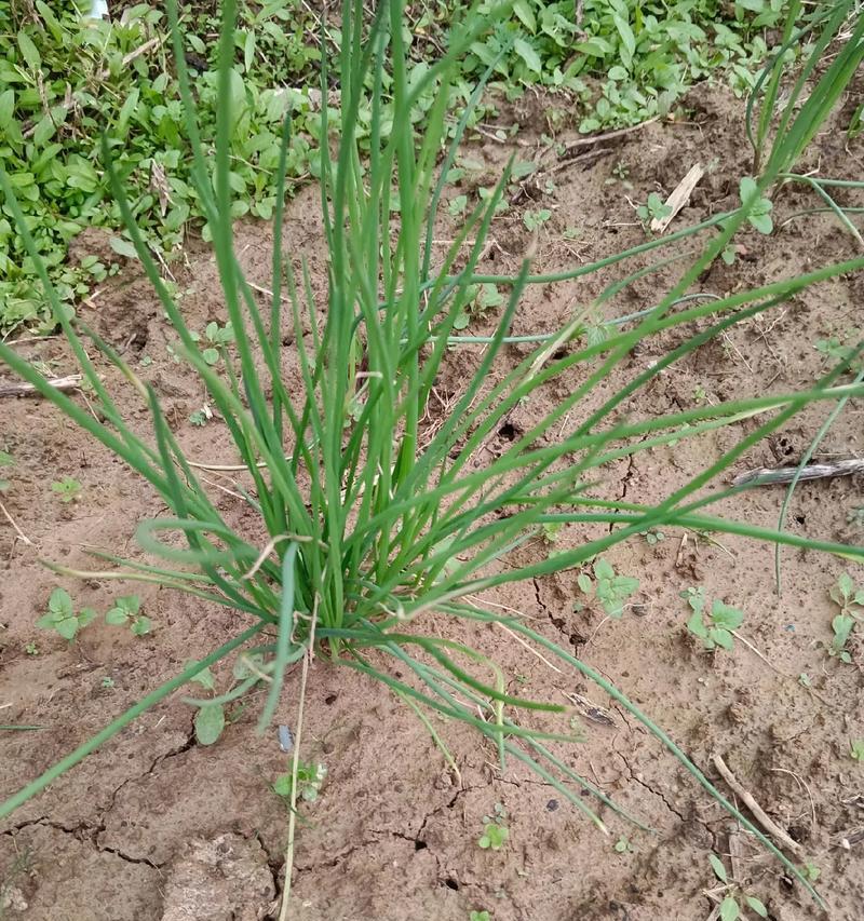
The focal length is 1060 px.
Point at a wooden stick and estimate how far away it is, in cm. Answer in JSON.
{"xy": [757, 809], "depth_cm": 53.6}
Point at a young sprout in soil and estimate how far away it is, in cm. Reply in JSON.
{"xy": [714, 620], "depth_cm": 58.1}
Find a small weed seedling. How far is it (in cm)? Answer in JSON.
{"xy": [216, 705], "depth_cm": 54.2}
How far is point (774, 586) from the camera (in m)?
0.599
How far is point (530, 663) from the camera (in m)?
0.571
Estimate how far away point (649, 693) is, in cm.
57.0
